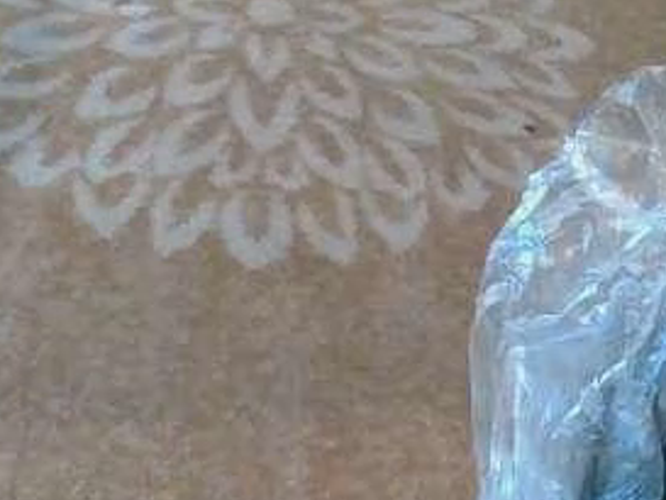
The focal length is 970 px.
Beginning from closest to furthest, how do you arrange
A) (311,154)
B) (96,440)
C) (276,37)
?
1. (96,440)
2. (311,154)
3. (276,37)

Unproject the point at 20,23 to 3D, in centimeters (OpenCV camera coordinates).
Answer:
(-19.5, -14.1, 67.1)

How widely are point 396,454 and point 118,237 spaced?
0.662ft

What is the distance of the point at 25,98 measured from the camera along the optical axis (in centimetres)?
62.9

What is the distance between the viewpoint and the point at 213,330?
0.532 meters

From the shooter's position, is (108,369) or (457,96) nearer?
(108,369)

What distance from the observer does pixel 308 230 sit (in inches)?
22.91

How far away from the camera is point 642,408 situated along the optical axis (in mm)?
148

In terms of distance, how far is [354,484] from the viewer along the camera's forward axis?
1.569 ft

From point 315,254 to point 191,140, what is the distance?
113 millimetres

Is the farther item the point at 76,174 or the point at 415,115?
the point at 415,115

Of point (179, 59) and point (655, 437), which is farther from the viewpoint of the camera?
point (179, 59)

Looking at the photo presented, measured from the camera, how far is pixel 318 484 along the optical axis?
0.477 m

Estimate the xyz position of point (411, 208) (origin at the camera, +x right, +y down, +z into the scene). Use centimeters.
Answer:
(4.9, -2.5, 60.0)

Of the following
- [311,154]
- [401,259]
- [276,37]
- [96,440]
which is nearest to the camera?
[96,440]

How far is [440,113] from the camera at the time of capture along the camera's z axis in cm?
65.5

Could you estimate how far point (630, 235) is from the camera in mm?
152

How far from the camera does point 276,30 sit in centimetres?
69.1

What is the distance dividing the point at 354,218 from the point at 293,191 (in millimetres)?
41

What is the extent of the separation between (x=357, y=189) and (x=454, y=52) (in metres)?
0.152

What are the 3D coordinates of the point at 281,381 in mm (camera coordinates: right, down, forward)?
(-26, 70, 513)

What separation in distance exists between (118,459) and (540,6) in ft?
1.531

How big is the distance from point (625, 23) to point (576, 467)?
2.135ft
